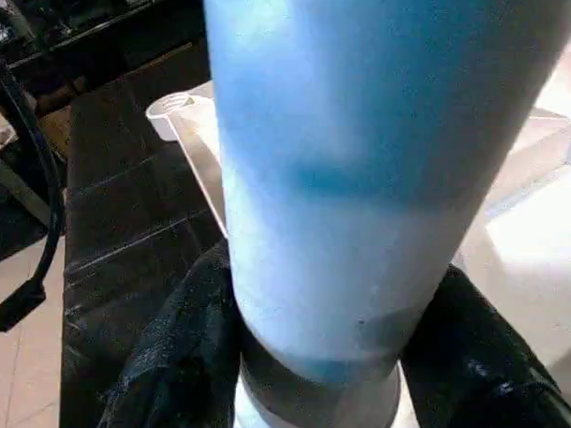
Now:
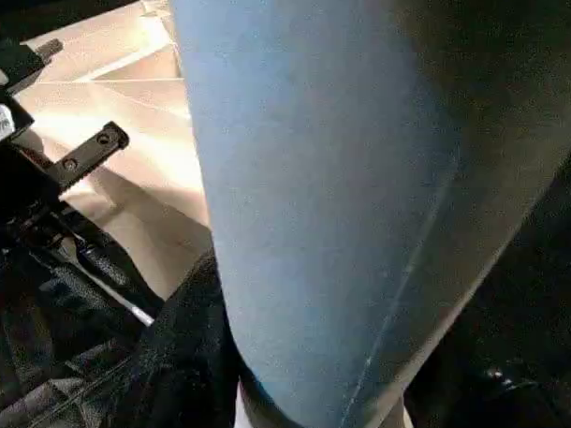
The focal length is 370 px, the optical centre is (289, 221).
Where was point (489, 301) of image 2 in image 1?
out of view
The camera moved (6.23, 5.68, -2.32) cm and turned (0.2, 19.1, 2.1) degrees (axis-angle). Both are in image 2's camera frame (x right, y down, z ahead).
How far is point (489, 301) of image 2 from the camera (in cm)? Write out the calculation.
In image 1: out of view, so can't triangulate
Depth by eye: about 22.0 cm
